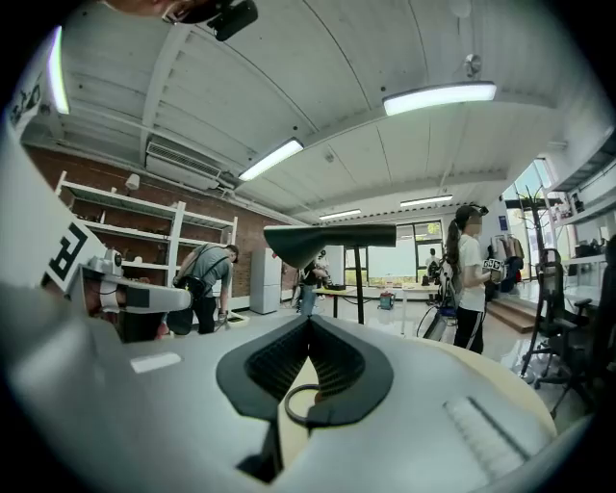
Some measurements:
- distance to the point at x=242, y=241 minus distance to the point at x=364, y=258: -1.6 m.
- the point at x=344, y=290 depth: 2.1 m.
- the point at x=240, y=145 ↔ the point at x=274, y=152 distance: 0.7 m.
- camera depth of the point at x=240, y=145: 1.7 m.
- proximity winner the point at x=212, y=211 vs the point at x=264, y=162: The point at x=264, y=162.
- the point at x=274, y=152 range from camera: 1.5 m.
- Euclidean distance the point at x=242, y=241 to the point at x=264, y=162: 1.9 m.
